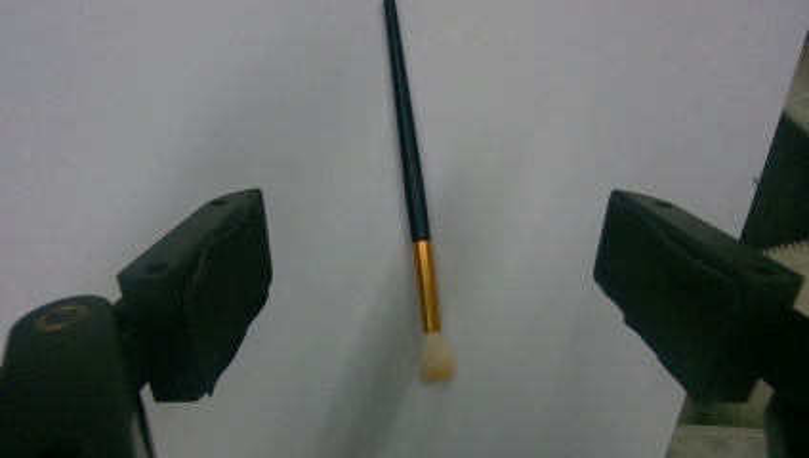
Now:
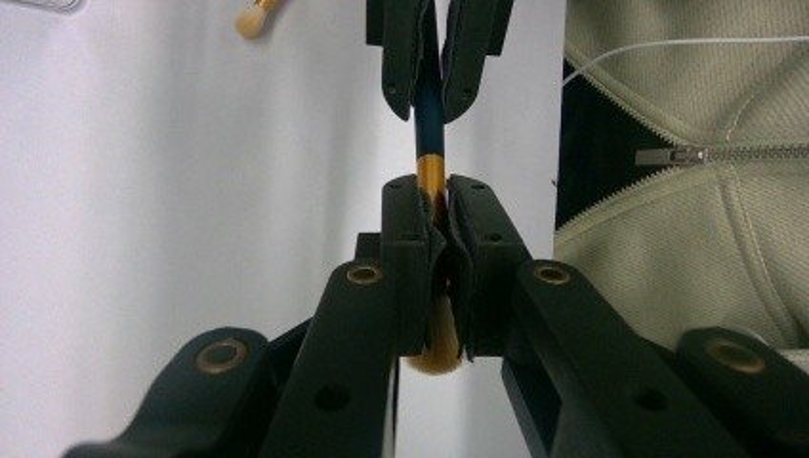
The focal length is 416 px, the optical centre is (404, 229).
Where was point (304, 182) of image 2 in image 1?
[504, 84]
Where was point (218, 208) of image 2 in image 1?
[416, 76]
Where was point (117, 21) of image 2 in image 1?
out of view
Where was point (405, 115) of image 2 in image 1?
moved
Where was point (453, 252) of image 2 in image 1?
on the gripper
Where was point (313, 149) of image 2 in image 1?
[523, 60]
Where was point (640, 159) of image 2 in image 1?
out of view
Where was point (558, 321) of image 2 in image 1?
on the gripper
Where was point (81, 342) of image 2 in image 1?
[238, 144]
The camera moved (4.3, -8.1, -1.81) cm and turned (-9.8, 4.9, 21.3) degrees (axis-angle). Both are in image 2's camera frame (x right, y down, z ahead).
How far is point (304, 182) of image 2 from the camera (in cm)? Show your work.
Match in image 1: (504, 84)
Lens distortion: small
With the camera's turn undone = (504, 84) rotated by (9.8, -4.9, -21.3) degrees = (397, -21)
Shift in y = -21 − 182 = -203 px
Pixels from centre = -21 − 229 = -250 px
Depth = (focal length × move down − pixels from centre × move ahead) ÷ shift = (416 × (-8.1) − (-250) × (-1.81)) ÷ (-203) = (-3369.6 − 452.5) ÷ (-203) = -3822.1 ÷ (-203) = 18.8 cm
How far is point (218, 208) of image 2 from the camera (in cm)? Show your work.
Match in image 1: (416, 76)
Lens distortion: small
With the camera's turn undone = (416, 76) rotated by (9.8, -4.9, -21.3) degrees = (305, 3)
Shift in y = 3 − 208 = -205 px
Pixels from centre = 3 − 229 = -226 px
Depth = (focal length × move down − pixels from centre × move ahead) ÷ shift = (416 × (-8.1) − (-226) × (-1.81)) ÷ (-205) = (-3369.6 − 409.06) ÷ (-205) = -3778.66 ÷ (-205) = 18.4 cm
